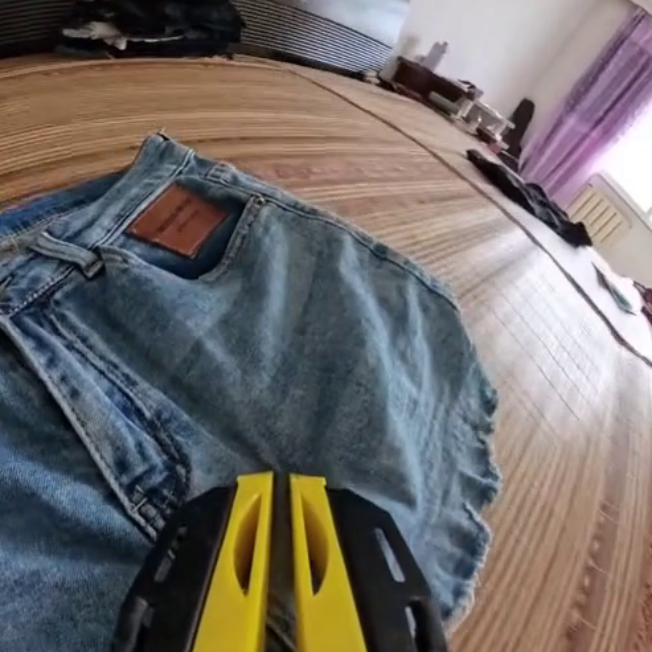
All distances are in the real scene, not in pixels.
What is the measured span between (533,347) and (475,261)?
0.529 feet

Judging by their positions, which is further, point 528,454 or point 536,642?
point 528,454

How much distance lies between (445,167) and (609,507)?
2.677ft

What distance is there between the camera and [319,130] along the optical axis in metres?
0.706

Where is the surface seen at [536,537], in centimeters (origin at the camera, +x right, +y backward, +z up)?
(19.2, -26.3, -16.8)

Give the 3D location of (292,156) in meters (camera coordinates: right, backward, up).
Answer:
(-0.044, -0.555, 0.260)

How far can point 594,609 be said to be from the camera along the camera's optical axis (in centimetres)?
23.1

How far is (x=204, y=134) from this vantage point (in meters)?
0.509

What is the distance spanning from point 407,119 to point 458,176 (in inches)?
18.08

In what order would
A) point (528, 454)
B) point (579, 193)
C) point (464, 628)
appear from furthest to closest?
point (579, 193), point (528, 454), point (464, 628)

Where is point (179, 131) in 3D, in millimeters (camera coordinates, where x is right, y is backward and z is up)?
(-196, -490, 291)

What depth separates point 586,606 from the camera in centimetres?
23.2

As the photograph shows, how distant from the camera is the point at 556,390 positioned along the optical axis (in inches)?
17.11

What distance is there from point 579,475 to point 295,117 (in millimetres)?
764

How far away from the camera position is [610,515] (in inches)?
13.00

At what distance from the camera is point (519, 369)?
419 mm

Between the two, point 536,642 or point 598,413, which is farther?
point 598,413

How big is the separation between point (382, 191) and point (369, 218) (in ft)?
0.407

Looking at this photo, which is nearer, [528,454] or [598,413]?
[528,454]

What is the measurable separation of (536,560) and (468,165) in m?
1.099

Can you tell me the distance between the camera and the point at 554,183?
3.652 m

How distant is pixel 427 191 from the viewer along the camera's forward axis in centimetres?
69.4

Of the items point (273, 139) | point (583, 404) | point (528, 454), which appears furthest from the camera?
point (273, 139)
